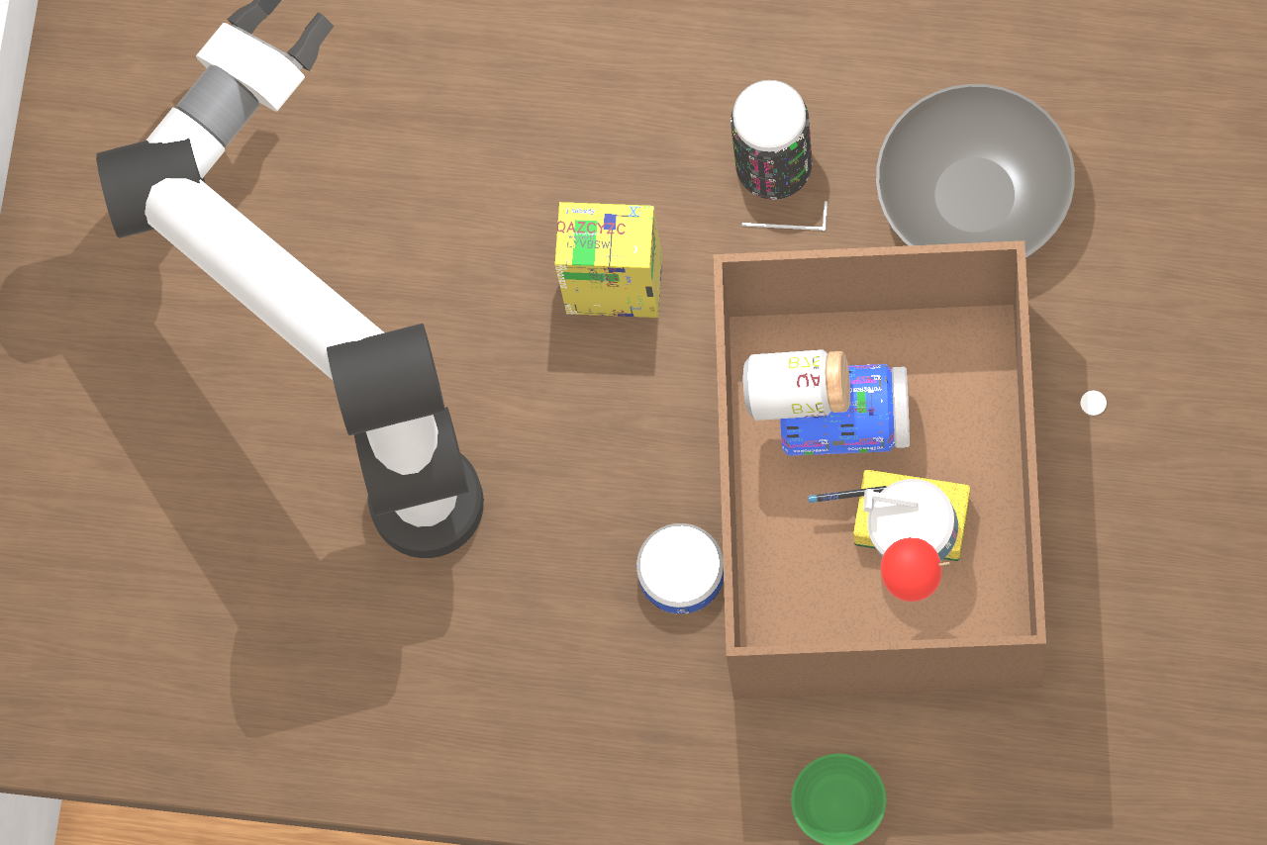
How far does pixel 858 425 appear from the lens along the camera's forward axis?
4.461 meters

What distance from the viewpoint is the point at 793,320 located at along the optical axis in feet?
15.016

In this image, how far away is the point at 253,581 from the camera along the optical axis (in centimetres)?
453.4

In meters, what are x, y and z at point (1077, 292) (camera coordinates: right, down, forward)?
(0.443, -0.130, 4.570)

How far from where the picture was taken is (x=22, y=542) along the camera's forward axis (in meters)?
4.561

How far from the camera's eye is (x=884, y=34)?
4.664m

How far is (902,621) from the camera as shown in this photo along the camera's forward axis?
4.478 meters

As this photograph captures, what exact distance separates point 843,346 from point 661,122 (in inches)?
11.98

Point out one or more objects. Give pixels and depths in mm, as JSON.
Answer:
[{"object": "jar", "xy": [771, 140], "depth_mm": 4481}, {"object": "bowl", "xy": [975, 169], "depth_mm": 4611}]

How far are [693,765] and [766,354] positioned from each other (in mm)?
405

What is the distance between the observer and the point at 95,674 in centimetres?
451.6

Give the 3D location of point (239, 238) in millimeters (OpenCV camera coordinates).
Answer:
(-376, -175, 4371)

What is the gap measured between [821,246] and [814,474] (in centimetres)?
23.9

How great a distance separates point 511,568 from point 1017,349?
0.543 metres

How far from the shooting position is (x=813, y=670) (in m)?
4.367
